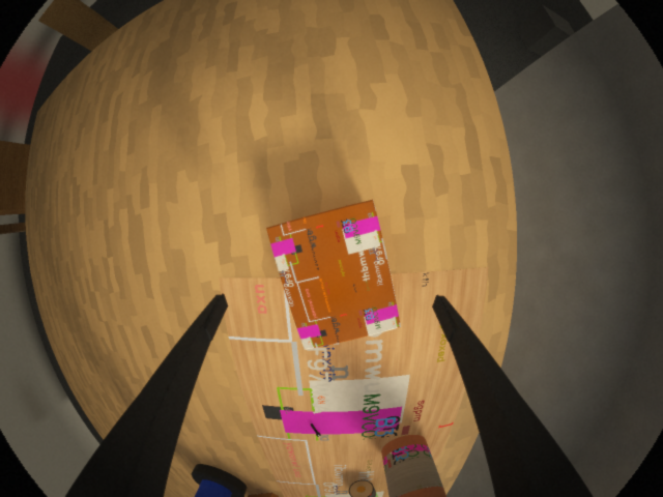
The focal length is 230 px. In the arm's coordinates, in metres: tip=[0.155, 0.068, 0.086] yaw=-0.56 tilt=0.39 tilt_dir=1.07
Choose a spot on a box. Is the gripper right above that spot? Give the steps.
Box: at (336, 274)
Spot straight below the gripper: (331, 289)
Offset right in the image ≈ 0.002 m
Offset up in the image ≈ 0.007 m
Image right, in the arm's axes = (cos(yaw), sin(yaw)) = (cos(-0.56), sin(-0.56)) = (0.847, -0.531)
Image up, in the arm's axes = (-sin(yaw), cos(yaw)) = (0.531, 0.847)
Move = offset right × image right + offset up × image up = 0.002 × (0.847, -0.531) + 0.007 × (0.531, 0.847) = (0.005, 0.005) m
New position = tip + move = (0.155, 0.068) + (0.005, 0.005) = (0.160, 0.073) m
Length of the move = √(0.005² + 0.005²) = 0.007 m
Lined up (within 0.02 m)? 0.007 < 0.02, so yes
